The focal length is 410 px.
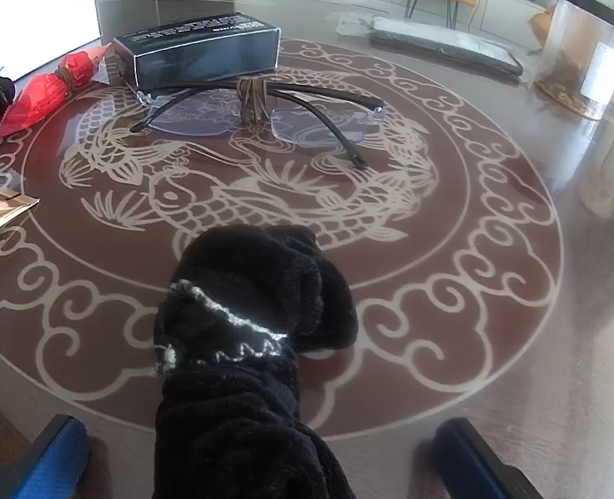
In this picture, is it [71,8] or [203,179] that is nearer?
[203,179]

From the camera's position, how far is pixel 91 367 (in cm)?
11.7

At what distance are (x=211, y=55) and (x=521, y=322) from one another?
0.771ft

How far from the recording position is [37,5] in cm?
26.5

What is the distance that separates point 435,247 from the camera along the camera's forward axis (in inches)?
6.68

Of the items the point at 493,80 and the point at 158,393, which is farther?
the point at 493,80

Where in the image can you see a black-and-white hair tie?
(231,335)

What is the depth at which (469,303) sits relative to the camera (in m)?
0.15

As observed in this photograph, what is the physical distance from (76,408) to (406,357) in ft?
0.36

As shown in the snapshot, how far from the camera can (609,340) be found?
146mm

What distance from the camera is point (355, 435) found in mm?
112

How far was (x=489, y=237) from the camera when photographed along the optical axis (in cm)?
17.9

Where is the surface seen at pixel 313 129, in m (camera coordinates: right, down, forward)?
(0.005, -0.067, 0.223)

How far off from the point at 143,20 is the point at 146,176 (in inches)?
12.94

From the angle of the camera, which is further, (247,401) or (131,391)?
(131,391)

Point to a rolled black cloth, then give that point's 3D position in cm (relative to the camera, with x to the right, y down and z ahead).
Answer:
(251,398), at (-1.2, 3.2, 8.5)

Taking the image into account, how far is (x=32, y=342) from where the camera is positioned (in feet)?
0.39

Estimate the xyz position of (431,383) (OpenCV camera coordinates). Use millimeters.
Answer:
(42, 43, 126)

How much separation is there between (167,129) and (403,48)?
254 mm

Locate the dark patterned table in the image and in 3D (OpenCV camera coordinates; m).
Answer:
(485,271), at (0.076, 0.008, 0.164)
